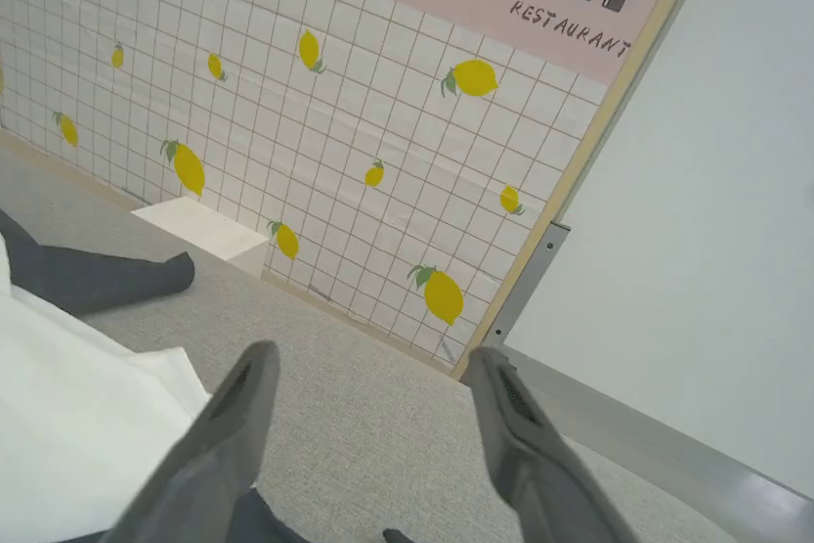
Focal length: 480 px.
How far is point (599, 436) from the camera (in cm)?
107.1
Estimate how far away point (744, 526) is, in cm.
98.8
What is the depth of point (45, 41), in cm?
105.4
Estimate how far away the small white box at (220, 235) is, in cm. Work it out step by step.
True span: about 25.1 cm
Opposite edges: (157, 203), (265, 258)
Span in the image = sqrt((265 - 157)^2 + (258 - 203)^2) = 121 px
Distance from the camera = focal length * true span / span in the image = 480 * 25.1 / 121 = 99.6 cm
